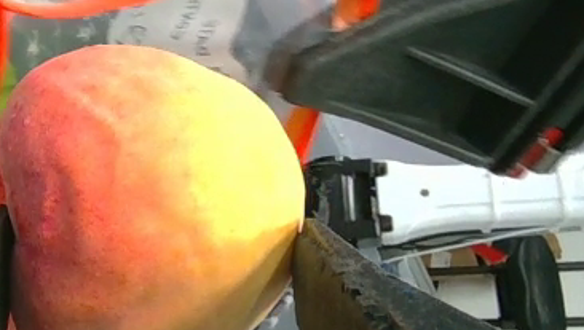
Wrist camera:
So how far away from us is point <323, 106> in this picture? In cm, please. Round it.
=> 19
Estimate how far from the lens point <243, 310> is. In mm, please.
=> 133
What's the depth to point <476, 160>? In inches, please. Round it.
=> 9
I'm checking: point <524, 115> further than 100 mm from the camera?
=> yep
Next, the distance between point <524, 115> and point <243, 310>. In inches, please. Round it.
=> 5
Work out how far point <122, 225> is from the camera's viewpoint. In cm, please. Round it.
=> 12
